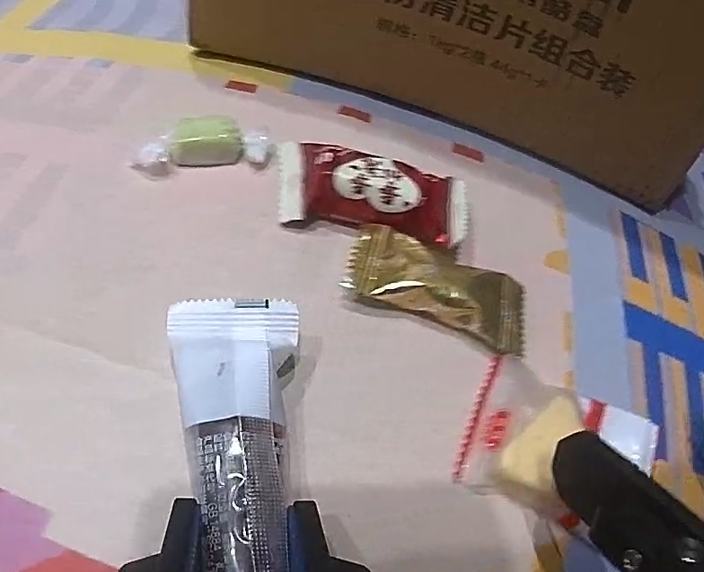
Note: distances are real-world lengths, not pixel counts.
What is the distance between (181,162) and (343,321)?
8.3cm

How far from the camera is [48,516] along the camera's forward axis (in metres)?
0.109

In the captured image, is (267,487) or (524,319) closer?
(267,487)

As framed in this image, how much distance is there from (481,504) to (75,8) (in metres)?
0.313

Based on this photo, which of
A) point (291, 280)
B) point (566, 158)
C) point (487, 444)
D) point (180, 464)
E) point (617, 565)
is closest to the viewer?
point (617, 565)

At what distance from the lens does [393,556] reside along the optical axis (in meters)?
0.123

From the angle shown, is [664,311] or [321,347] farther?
[664,311]

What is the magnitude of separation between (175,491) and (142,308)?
0.055m

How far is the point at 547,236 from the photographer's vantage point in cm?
20.8

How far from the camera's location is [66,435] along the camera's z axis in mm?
122

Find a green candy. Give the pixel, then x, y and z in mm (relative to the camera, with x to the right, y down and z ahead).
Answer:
(201, 140), at (-51, -52, 186)

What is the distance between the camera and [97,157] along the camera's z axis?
185 mm

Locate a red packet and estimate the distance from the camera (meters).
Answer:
[372,189], 0.173 meters

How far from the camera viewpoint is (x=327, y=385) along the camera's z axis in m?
0.148

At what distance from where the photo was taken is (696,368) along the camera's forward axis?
0.619 feet

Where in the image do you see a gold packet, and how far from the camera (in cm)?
(435, 288), 16.5 cm

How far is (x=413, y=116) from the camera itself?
236 millimetres

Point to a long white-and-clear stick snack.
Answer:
(237, 450)

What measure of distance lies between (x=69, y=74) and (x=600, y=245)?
0.241 meters

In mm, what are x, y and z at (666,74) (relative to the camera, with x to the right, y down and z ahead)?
(128, -88, 183)

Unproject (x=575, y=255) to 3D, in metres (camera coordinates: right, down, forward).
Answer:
(0.088, -0.014, 0.206)
